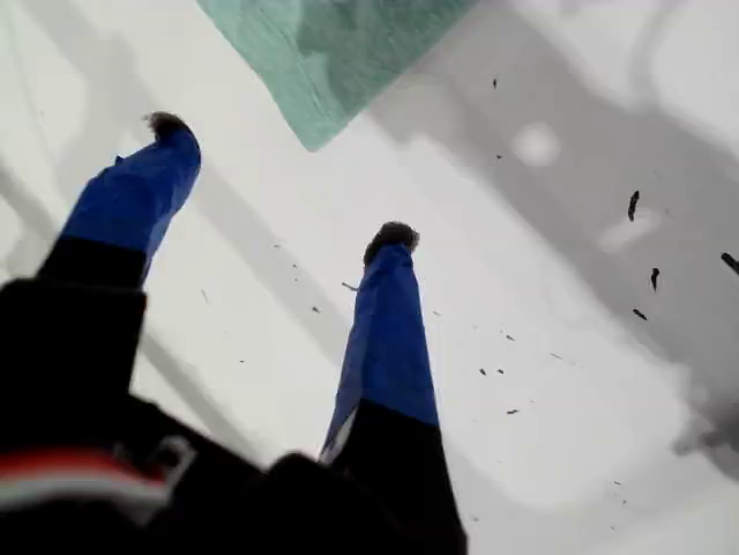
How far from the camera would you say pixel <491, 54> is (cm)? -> Approximately 18.3 centimeters.
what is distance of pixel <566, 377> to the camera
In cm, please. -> Approximately 23.7 centimeters.
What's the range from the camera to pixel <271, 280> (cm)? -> Approximately 29.5 centimeters.
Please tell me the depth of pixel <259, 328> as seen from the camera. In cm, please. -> Approximately 32.2 centimeters.
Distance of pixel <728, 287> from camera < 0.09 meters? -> Nope.
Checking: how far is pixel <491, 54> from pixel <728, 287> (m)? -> Approximately 0.108 meters.
